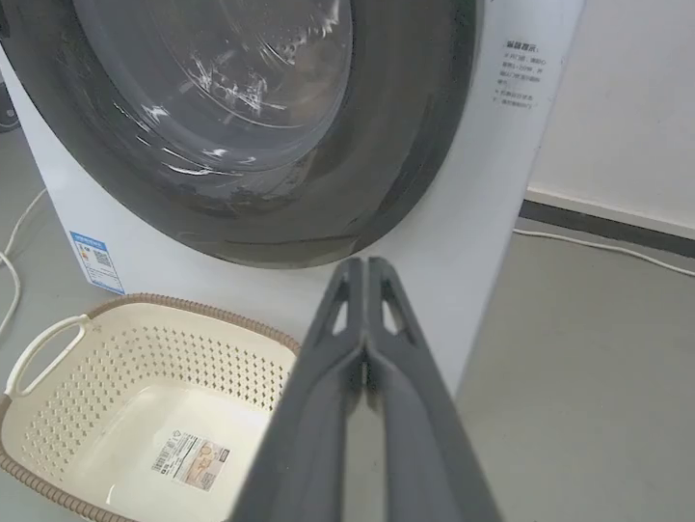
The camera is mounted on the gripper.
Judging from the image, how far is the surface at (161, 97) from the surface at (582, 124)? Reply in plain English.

approx 716 millimetres

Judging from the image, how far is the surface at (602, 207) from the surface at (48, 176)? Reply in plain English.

approx 951 millimetres

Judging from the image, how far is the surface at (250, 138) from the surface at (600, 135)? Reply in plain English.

approx 663 millimetres

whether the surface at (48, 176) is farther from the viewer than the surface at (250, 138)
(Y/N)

Y

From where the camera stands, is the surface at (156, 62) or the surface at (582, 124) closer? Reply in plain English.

I'd say the surface at (156, 62).

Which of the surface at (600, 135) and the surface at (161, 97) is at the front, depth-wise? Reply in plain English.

Going with the surface at (161, 97).

